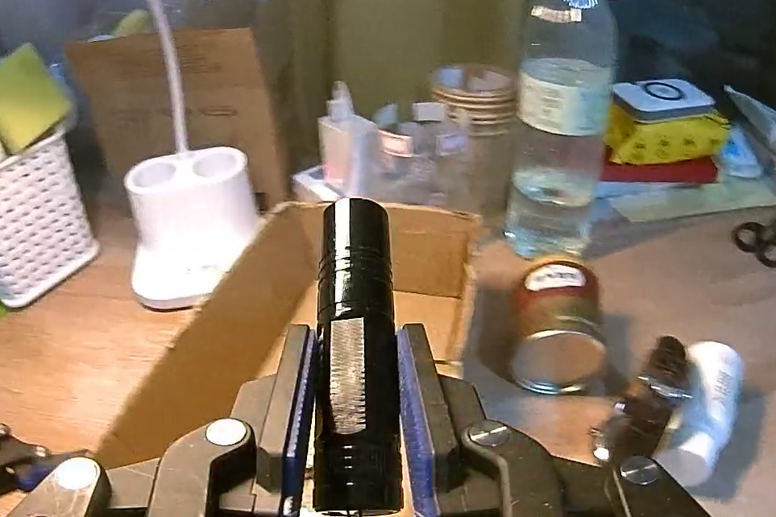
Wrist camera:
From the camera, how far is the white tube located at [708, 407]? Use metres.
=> Estimated at 0.185 m.
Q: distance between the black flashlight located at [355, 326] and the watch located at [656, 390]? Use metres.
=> My estimate is 0.160 m.
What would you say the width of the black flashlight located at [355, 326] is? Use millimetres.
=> Best guess: 18 mm.
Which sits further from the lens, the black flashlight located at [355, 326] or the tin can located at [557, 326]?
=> The tin can is more distant.
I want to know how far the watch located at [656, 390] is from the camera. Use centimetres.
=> I'd say 18.1 cm.
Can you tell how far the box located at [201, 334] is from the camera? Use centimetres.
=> I'd estimate 23.3 cm.
